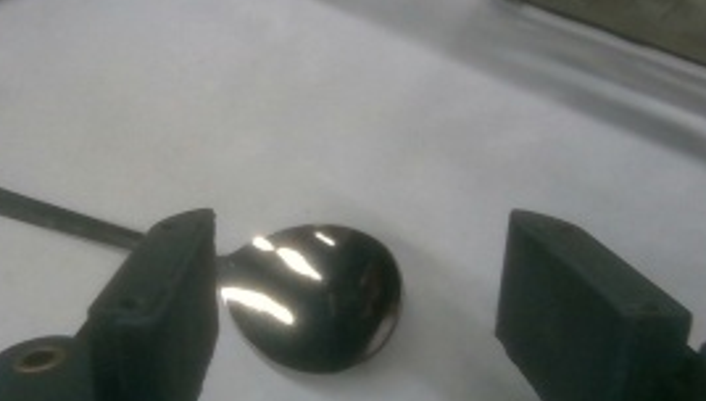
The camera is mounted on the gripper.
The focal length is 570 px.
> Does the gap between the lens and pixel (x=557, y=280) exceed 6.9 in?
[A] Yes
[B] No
B
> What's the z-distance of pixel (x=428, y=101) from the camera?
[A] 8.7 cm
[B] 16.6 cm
B
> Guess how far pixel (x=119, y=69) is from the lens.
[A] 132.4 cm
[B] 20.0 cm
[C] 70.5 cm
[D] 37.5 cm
B
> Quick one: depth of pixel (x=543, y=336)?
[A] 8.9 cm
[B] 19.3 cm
A
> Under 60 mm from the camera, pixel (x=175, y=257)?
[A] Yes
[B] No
B
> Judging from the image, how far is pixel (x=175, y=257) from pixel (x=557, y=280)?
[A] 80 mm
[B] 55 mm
B
